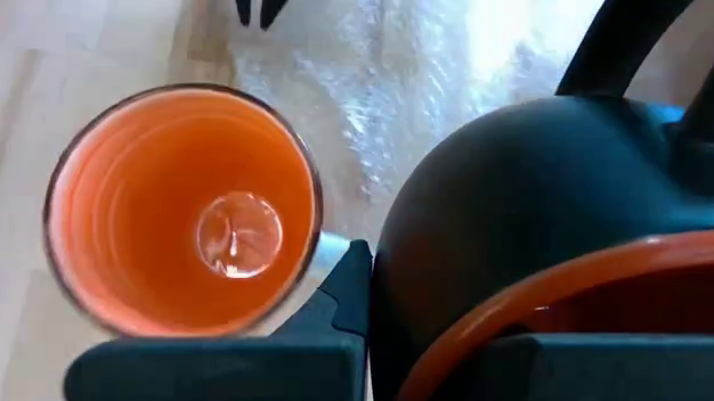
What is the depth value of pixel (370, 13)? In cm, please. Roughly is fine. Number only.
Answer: 21
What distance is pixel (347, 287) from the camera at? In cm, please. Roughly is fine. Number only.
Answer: 8
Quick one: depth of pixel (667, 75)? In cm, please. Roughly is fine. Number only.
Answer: 22
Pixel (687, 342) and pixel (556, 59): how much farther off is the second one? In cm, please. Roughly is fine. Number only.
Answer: 18
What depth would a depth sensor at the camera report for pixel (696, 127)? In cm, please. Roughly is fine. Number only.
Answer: 6
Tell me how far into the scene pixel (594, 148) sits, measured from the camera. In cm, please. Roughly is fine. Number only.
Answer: 6
